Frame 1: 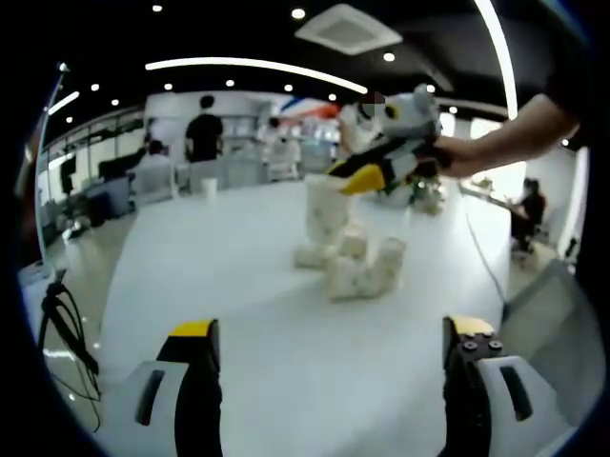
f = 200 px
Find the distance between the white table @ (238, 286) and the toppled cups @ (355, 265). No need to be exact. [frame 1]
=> About 21 cm
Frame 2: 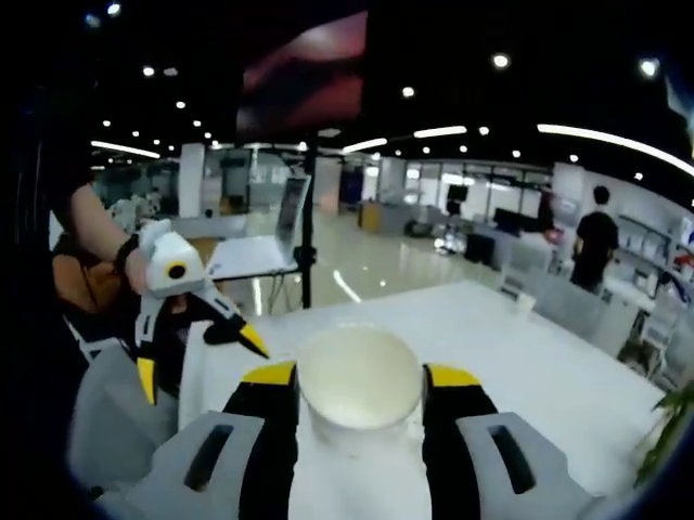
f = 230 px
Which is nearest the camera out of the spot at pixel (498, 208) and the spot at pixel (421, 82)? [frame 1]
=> The spot at pixel (498, 208)
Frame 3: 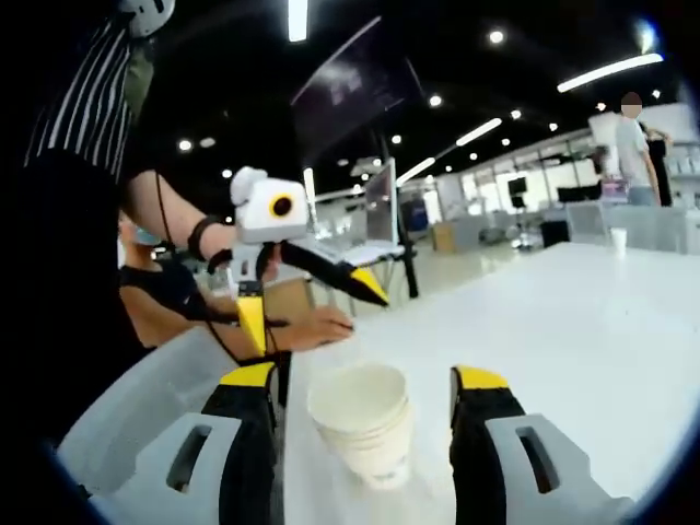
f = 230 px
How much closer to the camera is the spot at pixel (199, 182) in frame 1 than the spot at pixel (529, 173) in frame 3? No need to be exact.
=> 320 cm
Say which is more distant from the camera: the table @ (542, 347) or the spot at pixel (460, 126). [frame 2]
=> The spot at pixel (460, 126)
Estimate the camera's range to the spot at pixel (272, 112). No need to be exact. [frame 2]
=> About 55 cm
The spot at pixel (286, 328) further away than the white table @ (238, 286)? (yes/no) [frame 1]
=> No
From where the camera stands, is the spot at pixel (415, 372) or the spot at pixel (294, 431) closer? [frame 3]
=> The spot at pixel (294, 431)
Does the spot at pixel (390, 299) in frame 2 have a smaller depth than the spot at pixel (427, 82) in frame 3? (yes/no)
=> Yes
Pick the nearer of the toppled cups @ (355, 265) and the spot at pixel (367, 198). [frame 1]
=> The toppled cups @ (355, 265)
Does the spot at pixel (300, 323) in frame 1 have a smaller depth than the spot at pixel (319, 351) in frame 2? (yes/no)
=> No
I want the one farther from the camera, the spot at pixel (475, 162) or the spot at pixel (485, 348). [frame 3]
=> The spot at pixel (475, 162)
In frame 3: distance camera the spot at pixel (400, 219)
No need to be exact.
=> About 76 cm
